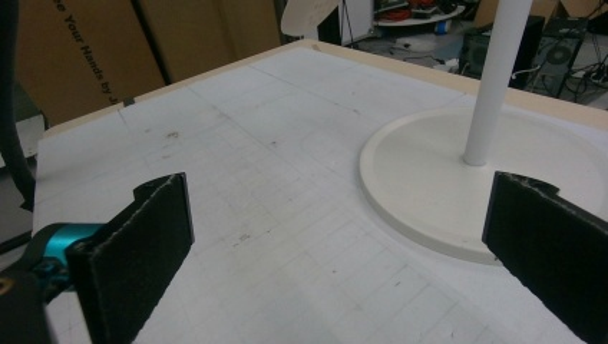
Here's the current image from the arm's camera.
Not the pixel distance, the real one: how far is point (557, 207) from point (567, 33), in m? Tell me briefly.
Straight line: 1.93 meters.

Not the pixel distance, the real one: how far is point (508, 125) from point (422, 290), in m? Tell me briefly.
Straight line: 0.21 meters.

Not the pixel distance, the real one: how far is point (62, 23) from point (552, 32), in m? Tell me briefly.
Straight line: 2.24 meters.

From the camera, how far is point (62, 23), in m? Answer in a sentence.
Its depth is about 1.35 meters.

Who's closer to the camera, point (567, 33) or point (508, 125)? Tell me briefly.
Point (508, 125).

